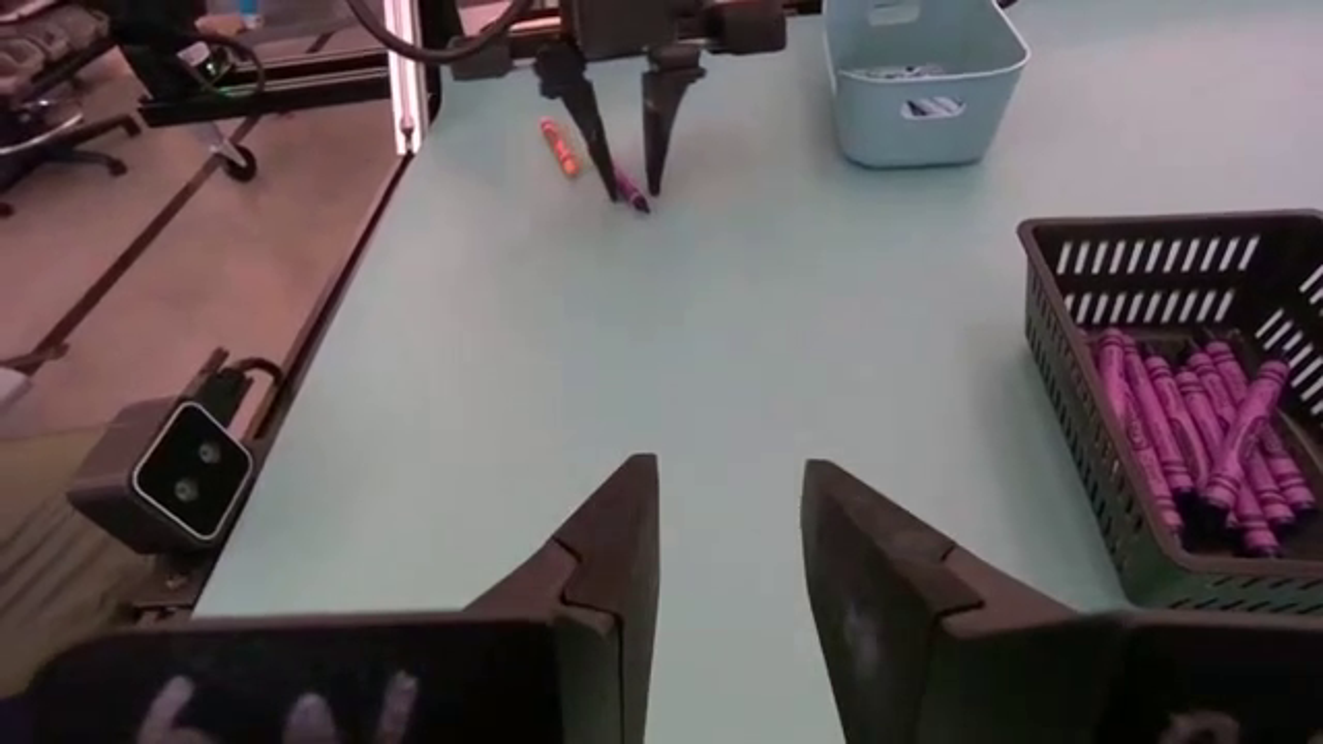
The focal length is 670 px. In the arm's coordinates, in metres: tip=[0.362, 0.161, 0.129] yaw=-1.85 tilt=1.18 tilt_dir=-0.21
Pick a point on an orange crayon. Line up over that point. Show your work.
Orange crayon: at (557, 147)
Spot straight below the gripper: below the picture
Error right in the picture ≈ -0.108 m
Error up in the picture ≈ 0.380 m
Picture right, in the arm's axes = (cos(yaw), sin(yaw)) = (cos(-1.85), sin(-1.85)) = (-0.276, -0.961)
Picture up, in the arm's axes = (-sin(yaw), cos(yaw)) = (0.961, -0.276)
Move = error right · picture right + error up · picture up = -0.108 · (-0.276, -0.961) + 0.380 · (0.961, -0.276) = (0.395, -0.001) m
Goal = tip + move = (0.362, 0.161) + (0.395, -0.001) = (0.757, 0.160) m
Distance to move = √(0.395² + (-0.001)²) = 0.395 m
Lined up before moving (within 0.02 m)? 0.395 ≥ 0.02, so no
